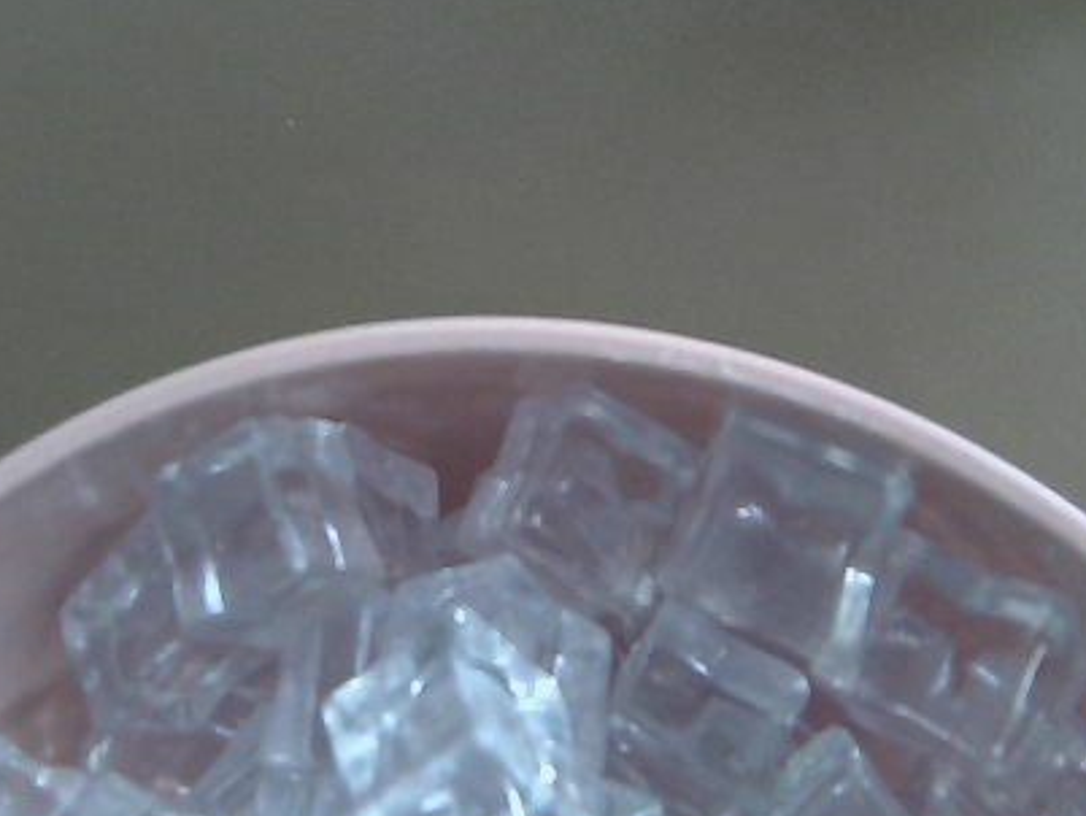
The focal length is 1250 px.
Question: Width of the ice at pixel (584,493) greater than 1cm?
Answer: yes

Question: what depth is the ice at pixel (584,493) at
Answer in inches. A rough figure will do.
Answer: 6

